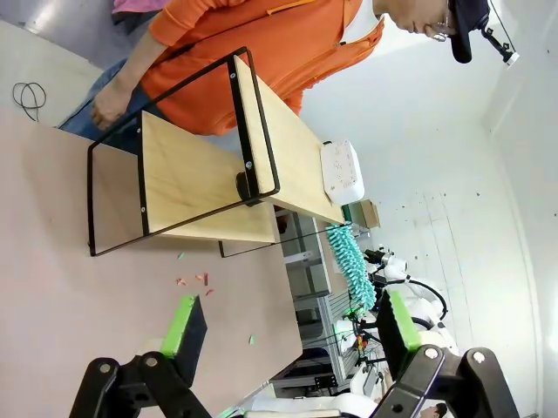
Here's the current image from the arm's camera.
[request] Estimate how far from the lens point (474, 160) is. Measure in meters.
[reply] About 3.27 meters
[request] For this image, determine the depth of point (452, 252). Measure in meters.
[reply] About 3.34 meters
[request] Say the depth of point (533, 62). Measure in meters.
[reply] About 1.58 meters
